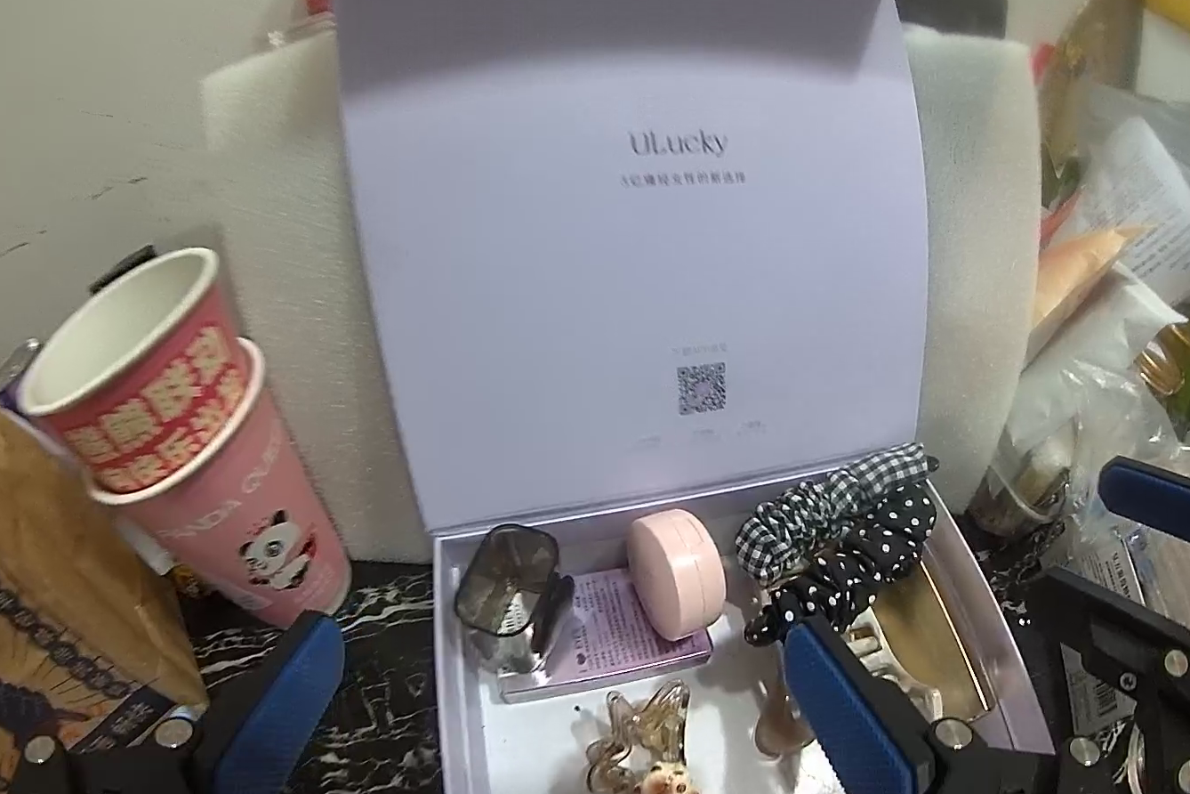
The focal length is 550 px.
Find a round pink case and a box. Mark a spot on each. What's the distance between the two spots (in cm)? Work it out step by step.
Round pink case: pixel (677, 571), depth ≈ 18.7 cm
Box: pixel (632, 137), depth ≈ 16.0 cm
Difference across the image ≈ 14.9 cm
Depth difference = 18.7 − 16.0 = 2.7 cm
Total distance = √(difference across the image² + depth difference²) = √(14.9² + 2.7²) = 15.1 cm
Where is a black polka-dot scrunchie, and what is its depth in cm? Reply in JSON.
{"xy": [880, 551], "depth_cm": 16.9}
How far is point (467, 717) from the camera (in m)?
0.190
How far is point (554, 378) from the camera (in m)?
0.193
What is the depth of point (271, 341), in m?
0.191
